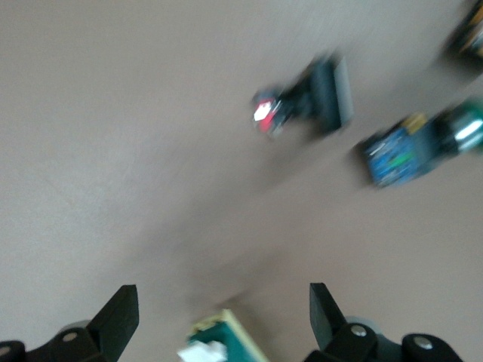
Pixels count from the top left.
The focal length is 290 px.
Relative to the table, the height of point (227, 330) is 0.022 m.
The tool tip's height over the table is 0.094 m.
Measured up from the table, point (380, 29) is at 0.000 m.
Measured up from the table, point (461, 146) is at 0.028 m.
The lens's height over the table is 0.230 m.
